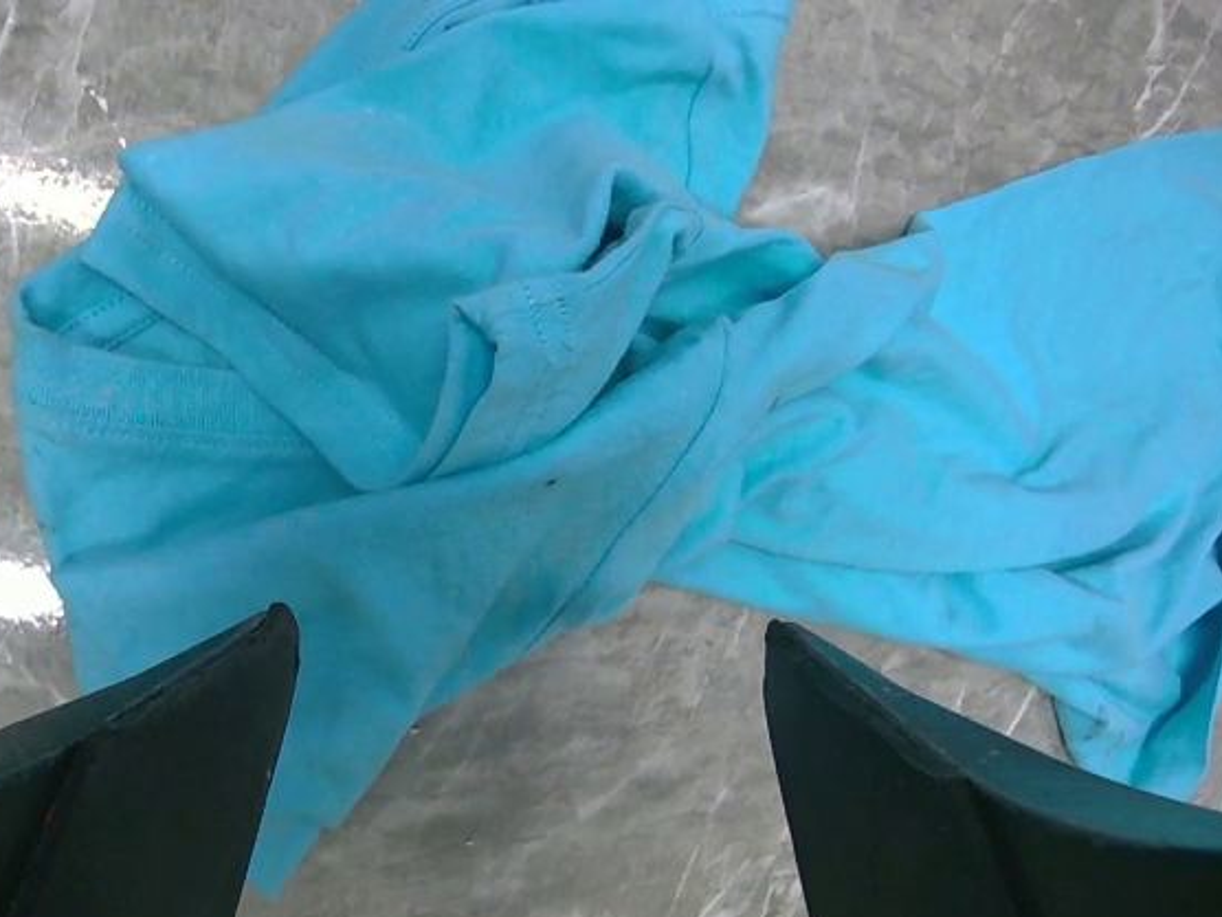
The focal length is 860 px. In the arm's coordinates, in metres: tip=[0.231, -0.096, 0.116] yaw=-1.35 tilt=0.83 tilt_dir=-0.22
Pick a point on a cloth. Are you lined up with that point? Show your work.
Cloth: at (420, 352)
Spot straight below the gripper: (426, 569)
Error right in the picture ≈ -0.001 m
Error up in the picture ≈ 0.050 m
Picture right, in the arm's axes = (cos(yaw), sin(yaw)) = (cos(-1.35), sin(-1.35)) = (0.219, -0.976)
Picture up, in the arm's axes = (-sin(yaw), cos(yaw)) = (0.976, 0.219)
Move = error right × picture right + error up × picture up = -0.001 × (0.219, -0.976) + 0.050 × (0.976, 0.219) = (0.049, 0.012) m
New position = tip + move = (0.231, -0.096) + (0.049, 0.012) = (0.280, -0.084) m
Length of the move = √(0.049² + 0.012²) = 0.050 m
Lined up (within 0.02 m)? 0.050 ≥ 0.02, so no
